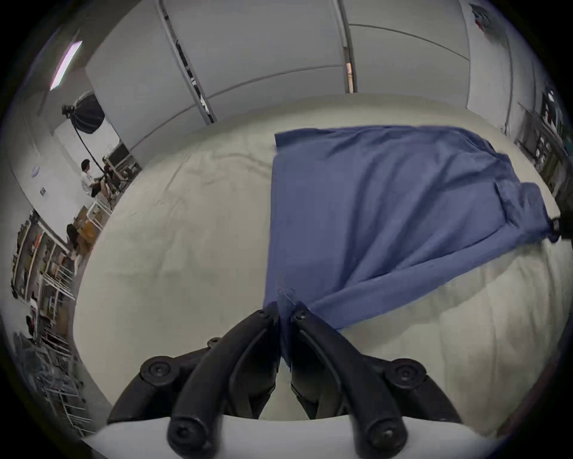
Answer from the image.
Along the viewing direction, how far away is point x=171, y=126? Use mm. 992 millimeters
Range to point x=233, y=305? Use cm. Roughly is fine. 18 centimeters
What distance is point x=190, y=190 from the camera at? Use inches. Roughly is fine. 13 inches
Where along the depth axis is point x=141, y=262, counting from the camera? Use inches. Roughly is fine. 10 inches
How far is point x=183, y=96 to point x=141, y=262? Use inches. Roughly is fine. 49 inches
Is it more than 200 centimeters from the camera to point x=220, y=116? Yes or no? No
